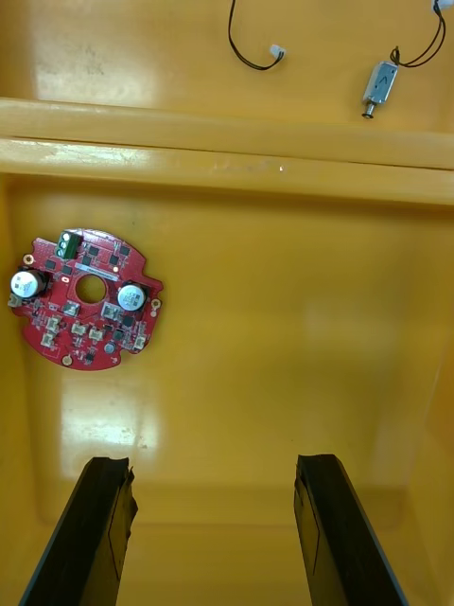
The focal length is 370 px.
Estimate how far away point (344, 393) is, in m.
0.28
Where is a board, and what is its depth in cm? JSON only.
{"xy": [84, 299], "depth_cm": 24.3}
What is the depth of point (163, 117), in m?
0.16
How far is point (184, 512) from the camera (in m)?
0.30
